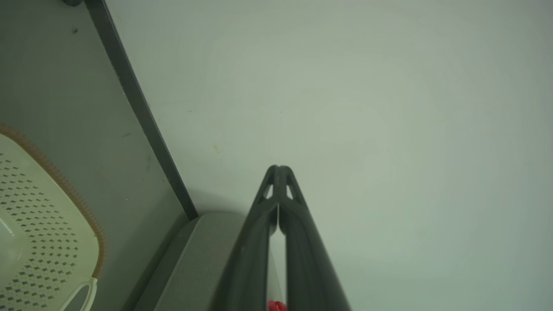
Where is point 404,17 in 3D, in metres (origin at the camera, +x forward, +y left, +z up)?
(0.385, -0.245, 0.279)

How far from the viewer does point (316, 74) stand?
0.487 m

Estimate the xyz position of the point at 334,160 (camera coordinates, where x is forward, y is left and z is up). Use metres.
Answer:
(0.570, -0.158, 0.008)

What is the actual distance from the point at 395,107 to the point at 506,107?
0.870 feet

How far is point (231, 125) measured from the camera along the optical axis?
1.903 feet

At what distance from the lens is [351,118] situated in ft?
1.669

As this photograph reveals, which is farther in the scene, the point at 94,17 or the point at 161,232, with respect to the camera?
the point at 161,232

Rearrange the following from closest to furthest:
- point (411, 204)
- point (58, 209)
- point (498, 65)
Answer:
point (58, 209) → point (498, 65) → point (411, 204)

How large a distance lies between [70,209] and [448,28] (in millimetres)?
733

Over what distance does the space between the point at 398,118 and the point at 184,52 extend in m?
0.525

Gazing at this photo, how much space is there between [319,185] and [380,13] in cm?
42.7

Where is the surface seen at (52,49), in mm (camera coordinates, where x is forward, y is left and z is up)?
(388, 451, 230)

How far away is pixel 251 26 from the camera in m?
0.450

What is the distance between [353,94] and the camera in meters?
0.480

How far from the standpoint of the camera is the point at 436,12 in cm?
37.1

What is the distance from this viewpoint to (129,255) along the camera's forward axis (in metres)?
0.560

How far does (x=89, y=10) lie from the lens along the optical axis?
44.2 cm

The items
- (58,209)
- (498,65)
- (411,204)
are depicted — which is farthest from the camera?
(411,204)

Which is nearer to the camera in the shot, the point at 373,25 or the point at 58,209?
the point at 58,209

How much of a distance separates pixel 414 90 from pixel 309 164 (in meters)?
0.309

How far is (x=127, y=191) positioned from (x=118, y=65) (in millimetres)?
331

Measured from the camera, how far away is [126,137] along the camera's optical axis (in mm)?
571

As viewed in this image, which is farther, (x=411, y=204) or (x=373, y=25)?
(x=411, y=204)
